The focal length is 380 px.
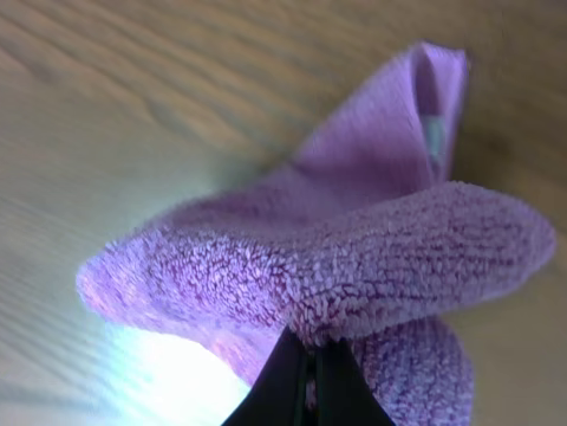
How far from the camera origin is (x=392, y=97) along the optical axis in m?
0.200

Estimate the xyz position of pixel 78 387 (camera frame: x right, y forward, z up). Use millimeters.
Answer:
(-133, 258, -114)

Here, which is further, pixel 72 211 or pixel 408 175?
pixel 72 211

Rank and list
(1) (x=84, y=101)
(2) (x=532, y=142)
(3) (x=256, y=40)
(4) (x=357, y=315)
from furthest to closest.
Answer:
1. (1) (x=84, y=101)
2. (3) (x=256, y=40)
3. (2) (x=532, y=142)
4. (4) (x=357, y=315)

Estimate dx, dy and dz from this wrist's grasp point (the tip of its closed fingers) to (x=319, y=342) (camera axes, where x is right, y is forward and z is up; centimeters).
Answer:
(0.1, -1.5, 0.7)

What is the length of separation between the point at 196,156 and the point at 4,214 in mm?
139

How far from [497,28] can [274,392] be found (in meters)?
0.213

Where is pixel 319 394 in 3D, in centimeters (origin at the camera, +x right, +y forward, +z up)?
(0.6, 6.0, -2.8)

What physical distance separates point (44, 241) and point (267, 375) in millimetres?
242

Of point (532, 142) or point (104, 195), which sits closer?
point (532, 142)

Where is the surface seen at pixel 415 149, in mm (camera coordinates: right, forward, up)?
(70, 199, 33)

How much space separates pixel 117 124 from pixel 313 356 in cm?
21.4

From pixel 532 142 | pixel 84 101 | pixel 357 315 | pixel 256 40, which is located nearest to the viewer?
pixel 357 315

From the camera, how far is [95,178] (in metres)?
0.245

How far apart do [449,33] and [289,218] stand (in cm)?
13.0

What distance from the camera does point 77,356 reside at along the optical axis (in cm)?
25.6

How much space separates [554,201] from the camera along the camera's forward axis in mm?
191

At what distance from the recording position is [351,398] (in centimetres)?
5.8

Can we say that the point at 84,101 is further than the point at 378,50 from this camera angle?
Yes

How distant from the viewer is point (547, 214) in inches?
7.55

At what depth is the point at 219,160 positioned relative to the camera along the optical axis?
22.8 cm

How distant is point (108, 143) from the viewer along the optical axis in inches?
9.53

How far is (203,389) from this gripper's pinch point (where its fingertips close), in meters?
0.172

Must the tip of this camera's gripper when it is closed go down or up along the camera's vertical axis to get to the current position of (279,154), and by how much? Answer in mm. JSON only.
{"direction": "up", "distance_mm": 68}

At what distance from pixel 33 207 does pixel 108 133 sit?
71 millimetres

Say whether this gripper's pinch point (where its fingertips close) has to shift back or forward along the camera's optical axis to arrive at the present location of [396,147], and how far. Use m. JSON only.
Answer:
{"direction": "forward", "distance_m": 0.107}

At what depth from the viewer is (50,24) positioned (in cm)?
24.5
